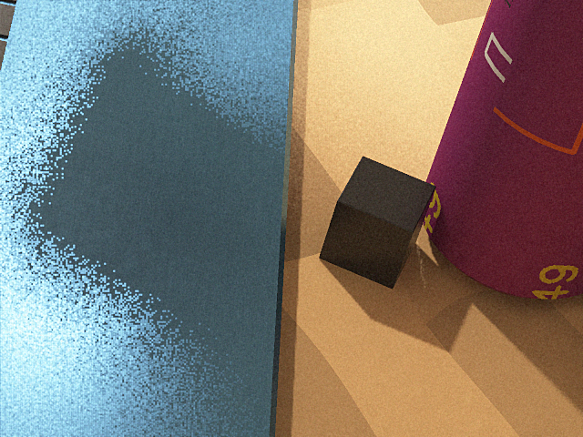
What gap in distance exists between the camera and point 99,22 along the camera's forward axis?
0.644 meters

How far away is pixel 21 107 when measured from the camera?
1.982 ft

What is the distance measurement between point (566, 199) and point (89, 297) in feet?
0.464

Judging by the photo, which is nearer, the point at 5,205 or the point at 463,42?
the point at 5,205

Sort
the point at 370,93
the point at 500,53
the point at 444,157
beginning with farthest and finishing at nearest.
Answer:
1. the point at 370,93
2. the point at 444,157
3. the point at 500,53

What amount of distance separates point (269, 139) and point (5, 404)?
0.473 ft

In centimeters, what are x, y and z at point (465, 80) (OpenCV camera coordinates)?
(5.2, -4.1, 58.7)

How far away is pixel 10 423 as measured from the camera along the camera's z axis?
0.511 m

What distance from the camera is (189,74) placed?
2.083 feet

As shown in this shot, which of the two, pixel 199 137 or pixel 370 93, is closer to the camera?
pixel 199 137

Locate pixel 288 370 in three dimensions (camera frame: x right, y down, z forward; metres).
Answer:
(-0.001, 0.043, 0.565)

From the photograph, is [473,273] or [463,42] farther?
[463,42]

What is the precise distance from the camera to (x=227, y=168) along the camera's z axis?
1.984 ft

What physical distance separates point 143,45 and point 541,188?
0.146 metres

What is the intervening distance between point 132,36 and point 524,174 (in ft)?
0.480

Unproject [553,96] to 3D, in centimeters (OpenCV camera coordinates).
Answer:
(7.4, -3.4, 55.3)

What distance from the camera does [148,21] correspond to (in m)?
0.650

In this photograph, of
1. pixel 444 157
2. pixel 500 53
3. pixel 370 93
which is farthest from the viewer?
pixel 370 93

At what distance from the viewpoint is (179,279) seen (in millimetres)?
564

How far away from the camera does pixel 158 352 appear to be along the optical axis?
54.2 centimetres

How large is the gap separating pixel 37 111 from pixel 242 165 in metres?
0.065

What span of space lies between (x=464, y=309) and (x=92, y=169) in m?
0.120

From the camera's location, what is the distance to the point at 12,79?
0.613 m
